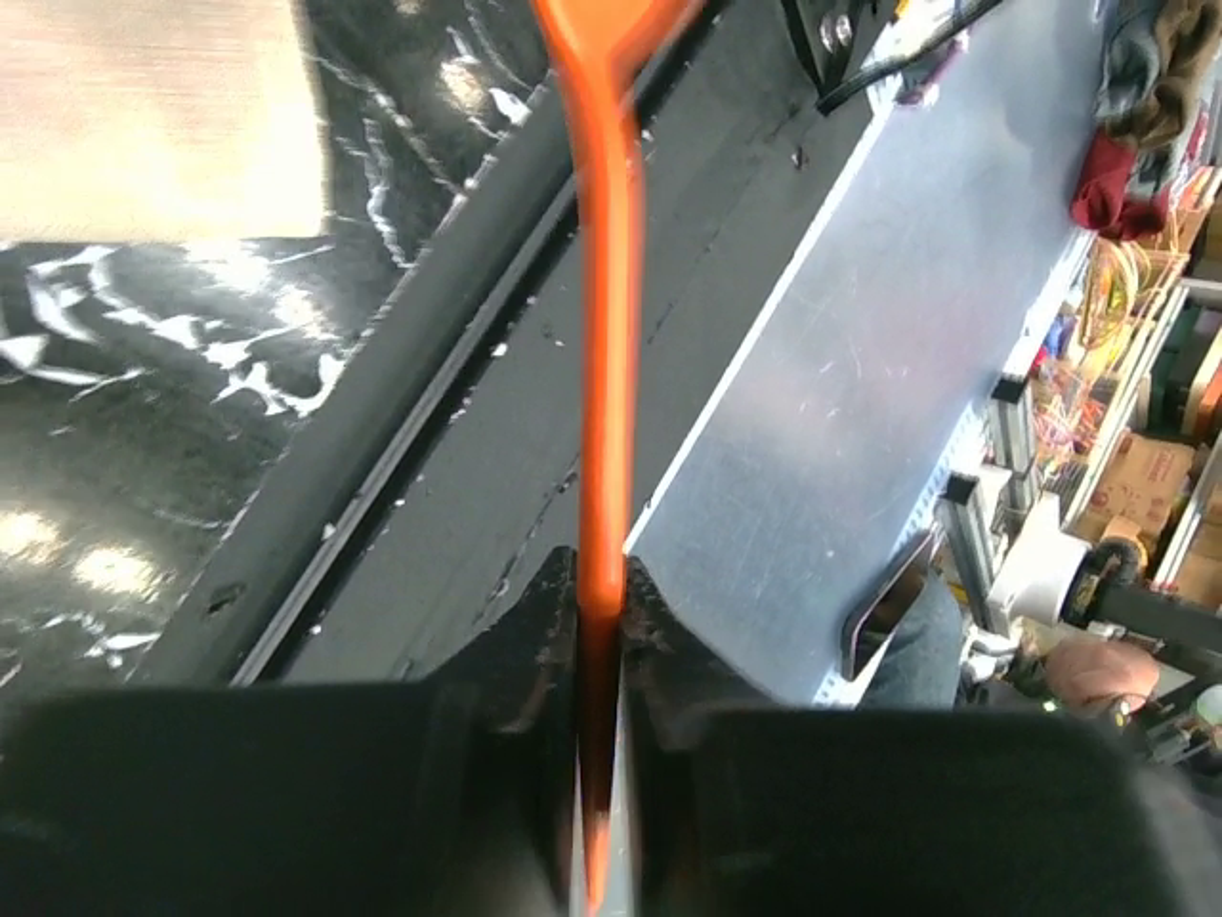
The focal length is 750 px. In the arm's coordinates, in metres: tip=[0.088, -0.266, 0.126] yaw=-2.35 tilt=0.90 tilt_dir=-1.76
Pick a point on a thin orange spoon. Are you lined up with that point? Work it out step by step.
Thin orange spoon: at (600, 39)
Where the gripper would land if lowered vertically: (322, 417)
Gap right in the picture ≈ -0.024 m (measured in the arm's xy plane; from this camera angle, the point appears right of the landing spot)
Gap up in the picture ≈ 0.089 m
Picture right, in the arm's axes = (cos(yaw), sin(yaw)) = (cos(-2.35), sin(-2.35)) = (-0.703, -0.711)
Picture up, in the arm's axes = (-sin(yaw), cos(yaw)) = (0.711, -0.703)
Move = gap right · picture right + gap up · picture up = -0.024 · (-0.703, -0.711) + 0.089 · (0.711, -0.703) = (0.080, -0.046) m
Target = tip + move = (0.088, -0.266) + (0.080, -0.046) = (0.168, -0.312) m
Distance to move = √(0.080² + (-0.046)²) = 0.092 m
Lined up (within 0.02 m)? 0.092 ≥ 0.02, so no
